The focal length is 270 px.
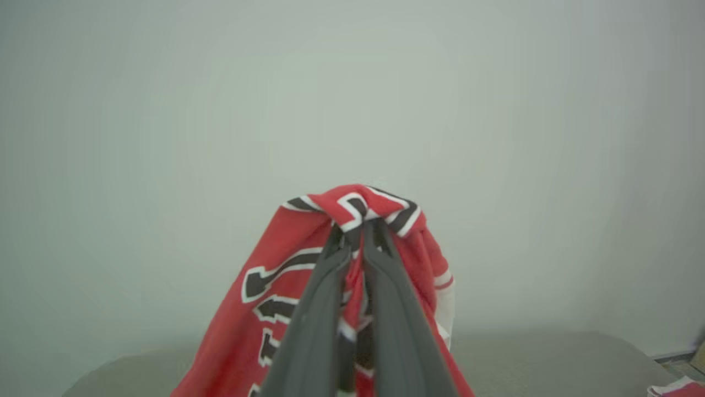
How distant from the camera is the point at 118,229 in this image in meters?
0.468

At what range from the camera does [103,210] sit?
455mm

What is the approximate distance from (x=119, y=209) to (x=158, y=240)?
0.277ft

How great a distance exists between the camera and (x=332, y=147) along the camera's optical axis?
0.507 m

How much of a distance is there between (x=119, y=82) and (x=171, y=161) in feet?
0.474

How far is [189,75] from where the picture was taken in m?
0.436

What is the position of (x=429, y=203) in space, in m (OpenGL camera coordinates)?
(0.163, 0.016, -0.572)

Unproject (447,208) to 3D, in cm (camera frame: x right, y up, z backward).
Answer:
(20.5, 0.6, -58.4)

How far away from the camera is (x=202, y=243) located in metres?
0.503

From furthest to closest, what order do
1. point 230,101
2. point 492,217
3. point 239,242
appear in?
point 492,217 → point 239,242 → point 230,101

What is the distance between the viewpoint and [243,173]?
48.7 cm

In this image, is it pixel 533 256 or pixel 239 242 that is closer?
pixel 239 242

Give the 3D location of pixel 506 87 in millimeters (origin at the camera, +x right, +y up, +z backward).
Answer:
(312, 251, -535)

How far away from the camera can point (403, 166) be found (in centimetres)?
54.2

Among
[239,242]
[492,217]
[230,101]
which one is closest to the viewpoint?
[230,101]

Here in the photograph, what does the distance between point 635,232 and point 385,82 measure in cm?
82.3

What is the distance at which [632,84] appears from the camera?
579 millimetres

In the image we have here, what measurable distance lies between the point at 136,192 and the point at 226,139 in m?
0.184

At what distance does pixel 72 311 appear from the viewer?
487mm

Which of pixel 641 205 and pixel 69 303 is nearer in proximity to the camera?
pixel 69 303

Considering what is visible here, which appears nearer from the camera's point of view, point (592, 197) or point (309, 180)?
point (309, 180)

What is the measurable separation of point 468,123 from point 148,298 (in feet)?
2.387

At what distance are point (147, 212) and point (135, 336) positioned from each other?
0.271 meters
